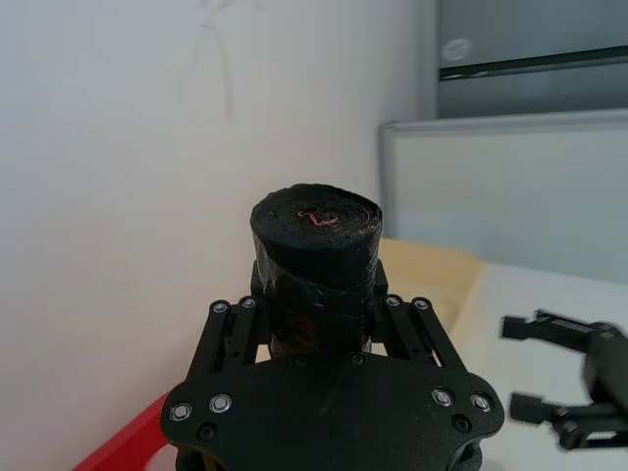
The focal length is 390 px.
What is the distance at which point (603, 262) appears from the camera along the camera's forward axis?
0.731 meters

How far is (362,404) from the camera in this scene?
105mm

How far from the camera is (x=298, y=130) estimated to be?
60.4cm

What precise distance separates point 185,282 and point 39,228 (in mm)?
173

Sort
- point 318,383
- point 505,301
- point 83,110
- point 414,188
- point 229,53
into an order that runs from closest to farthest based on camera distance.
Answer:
point 318,383 < point 83,110 < point 229,53 < point 505,301 < point 414,188

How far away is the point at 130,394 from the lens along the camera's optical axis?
1.374 feet

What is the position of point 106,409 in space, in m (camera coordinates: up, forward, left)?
(-0.179, 0.397, 0.214)

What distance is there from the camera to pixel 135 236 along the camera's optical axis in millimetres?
405

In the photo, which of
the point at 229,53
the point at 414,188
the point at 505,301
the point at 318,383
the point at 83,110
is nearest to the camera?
the point at 318,383

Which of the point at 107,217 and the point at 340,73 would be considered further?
the point at 340,73

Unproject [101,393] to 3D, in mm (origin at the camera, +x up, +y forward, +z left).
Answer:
(-160, 391, 216)

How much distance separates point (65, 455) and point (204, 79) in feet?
1.346

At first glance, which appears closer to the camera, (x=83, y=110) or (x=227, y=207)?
(x=83, y=110)

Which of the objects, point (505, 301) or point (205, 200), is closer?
point (205, 200)

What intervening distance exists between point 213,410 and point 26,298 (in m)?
0.315

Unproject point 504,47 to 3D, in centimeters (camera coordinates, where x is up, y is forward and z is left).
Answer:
(49.8, 100.5, -50.4)

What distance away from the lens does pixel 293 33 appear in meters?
0.561

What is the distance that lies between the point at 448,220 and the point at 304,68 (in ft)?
1.479

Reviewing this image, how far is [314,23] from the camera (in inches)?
23.46

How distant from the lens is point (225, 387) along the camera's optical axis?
110 mm

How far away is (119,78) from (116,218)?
0.133 meters

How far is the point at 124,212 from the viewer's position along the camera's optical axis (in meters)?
0.388

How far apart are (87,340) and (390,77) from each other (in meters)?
0.751
